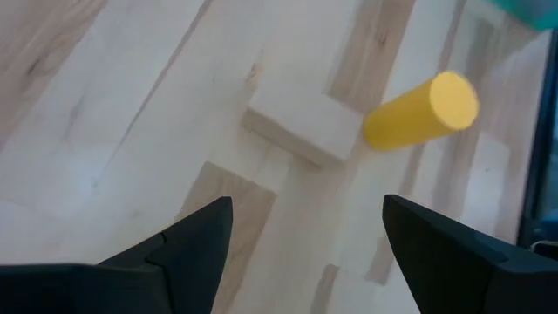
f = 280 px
how far the yellow cylinder located at (418,111) from gripper fingers
Answer in mm. Tell me briefly. approx 81 mm
I need to know whether the plain wood block located at (300,131) is less than 20 mm from the hand's fingertips. Write 1 for yes and 0 for no. 0
